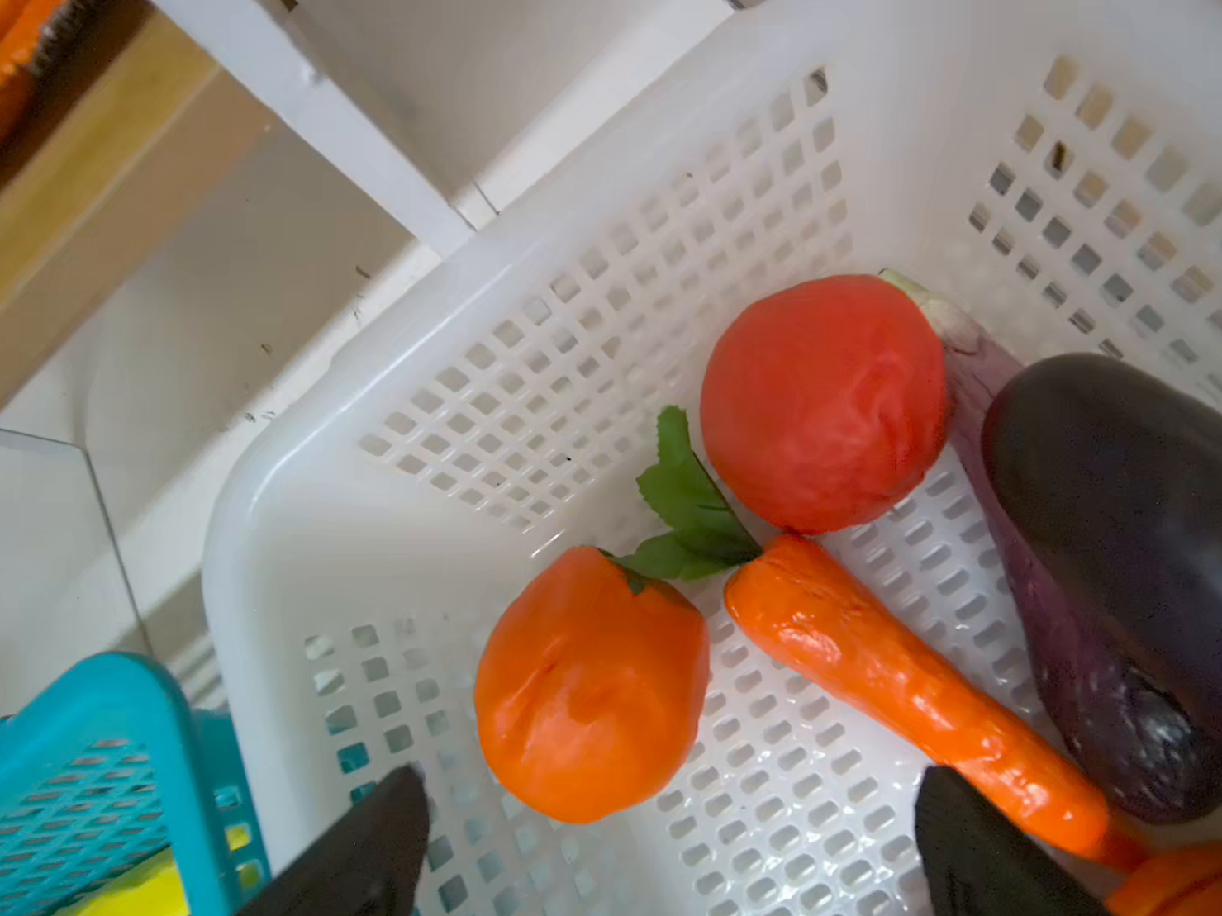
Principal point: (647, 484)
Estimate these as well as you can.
What would the coordinates of the carrot be in the camera's reference frame (x right, y down, z forward), in cm? -> [7.0, 5.7, 16.6]
